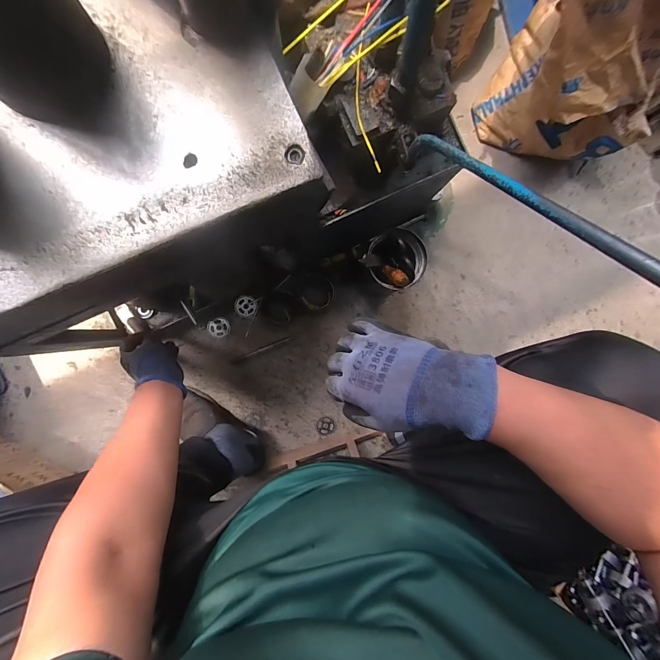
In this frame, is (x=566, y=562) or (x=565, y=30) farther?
(x=565, y=30)

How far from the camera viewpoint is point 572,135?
712mm

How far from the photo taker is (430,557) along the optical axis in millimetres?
253

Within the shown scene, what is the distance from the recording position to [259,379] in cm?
76.2

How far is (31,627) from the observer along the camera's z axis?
0.243 meters

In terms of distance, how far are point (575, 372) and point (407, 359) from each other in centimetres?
18.9

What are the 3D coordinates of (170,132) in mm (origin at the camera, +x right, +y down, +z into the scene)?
(-158, -196, 312)

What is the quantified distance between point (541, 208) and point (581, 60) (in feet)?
1.676

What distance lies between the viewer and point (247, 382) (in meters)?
0.760

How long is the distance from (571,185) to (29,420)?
145.7 cm

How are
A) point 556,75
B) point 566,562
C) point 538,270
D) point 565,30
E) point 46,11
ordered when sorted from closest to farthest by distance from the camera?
1. point 46,11
2. point 566,562
3. point 565,30
4. point 556,75
5. point 538,270

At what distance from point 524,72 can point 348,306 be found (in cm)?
64.3

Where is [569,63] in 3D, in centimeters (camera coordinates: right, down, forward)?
(39.7, -44.2, 52.3)

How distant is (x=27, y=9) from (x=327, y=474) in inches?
19.34

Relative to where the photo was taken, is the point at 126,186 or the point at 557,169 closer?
the point at 126,186

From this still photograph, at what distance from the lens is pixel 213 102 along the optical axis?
31.5cm

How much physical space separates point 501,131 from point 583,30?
292 mm

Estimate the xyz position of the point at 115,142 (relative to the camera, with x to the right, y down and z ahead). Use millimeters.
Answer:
(-209, -183, 308)

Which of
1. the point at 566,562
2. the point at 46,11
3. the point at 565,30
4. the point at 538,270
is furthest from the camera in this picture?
the point at 538,270

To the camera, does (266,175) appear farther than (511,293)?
No

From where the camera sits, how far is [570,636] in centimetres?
21.2

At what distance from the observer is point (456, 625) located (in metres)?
0.211

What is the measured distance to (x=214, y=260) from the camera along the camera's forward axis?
0.714m
